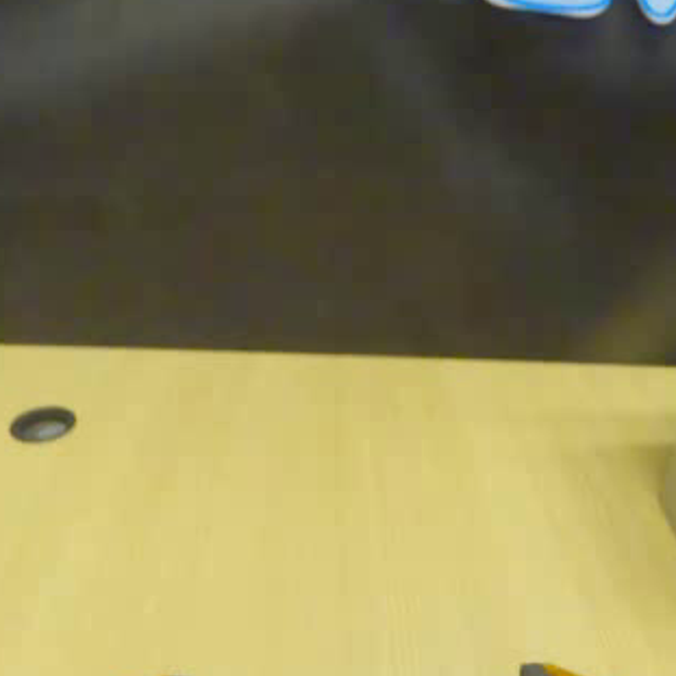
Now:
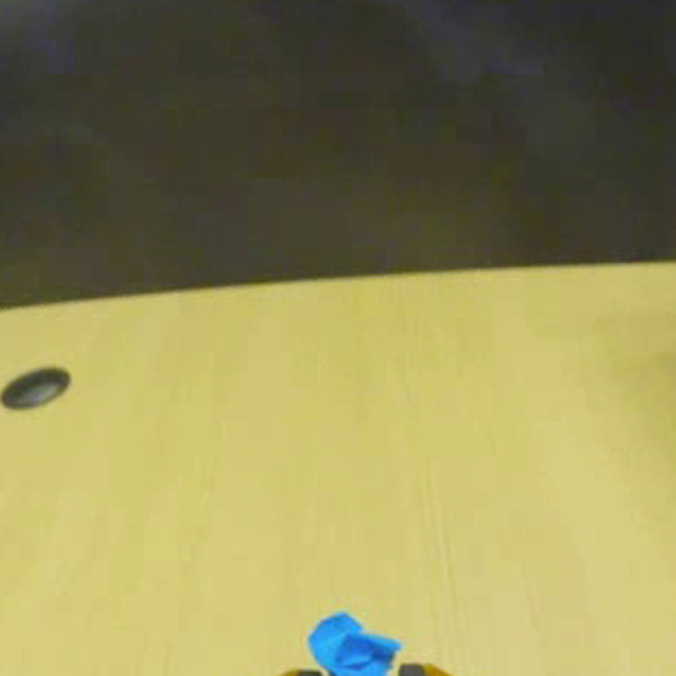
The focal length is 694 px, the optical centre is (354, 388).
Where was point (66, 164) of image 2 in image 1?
[92, 220]
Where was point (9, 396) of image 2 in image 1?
[17, 429]
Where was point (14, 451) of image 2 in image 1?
[17, 482]
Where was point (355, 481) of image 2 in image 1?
[328, 537]
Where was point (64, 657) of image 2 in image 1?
[69, 665]
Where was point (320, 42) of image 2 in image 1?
[338, 138]
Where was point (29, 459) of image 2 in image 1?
[31, 492]
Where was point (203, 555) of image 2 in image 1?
[194, 588]
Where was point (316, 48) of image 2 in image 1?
[333, 144]
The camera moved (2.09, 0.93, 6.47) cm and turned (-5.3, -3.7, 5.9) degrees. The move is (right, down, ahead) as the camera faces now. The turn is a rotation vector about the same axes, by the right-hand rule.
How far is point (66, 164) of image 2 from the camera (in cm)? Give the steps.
In image 1: (92, 220)
Lens distortion: too large to triangulate
Depth by eye ~ 52.3 cm
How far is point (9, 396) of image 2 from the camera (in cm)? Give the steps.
In image 1: (17, 429)
Lens distortion: too large to triangulate
Depth by eye ~ 47.9 cm
